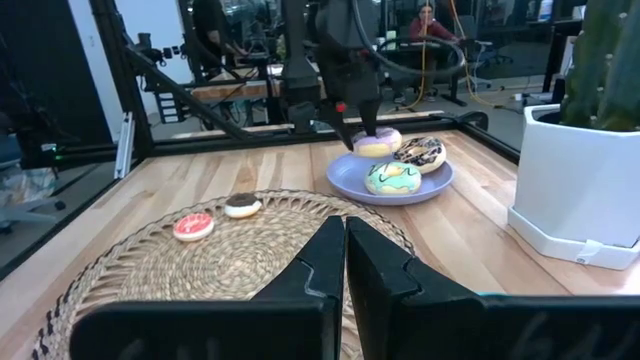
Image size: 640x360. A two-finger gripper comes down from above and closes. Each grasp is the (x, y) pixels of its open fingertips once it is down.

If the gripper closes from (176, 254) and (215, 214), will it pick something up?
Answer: Yes

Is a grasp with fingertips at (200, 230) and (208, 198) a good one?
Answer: No

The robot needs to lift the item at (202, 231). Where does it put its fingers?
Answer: [[167, 241], [222, 224]]

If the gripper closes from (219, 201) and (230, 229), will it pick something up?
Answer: No

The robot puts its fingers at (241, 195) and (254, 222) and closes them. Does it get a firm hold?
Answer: Yes

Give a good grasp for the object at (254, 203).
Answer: [[217, 214], [268, 204]]

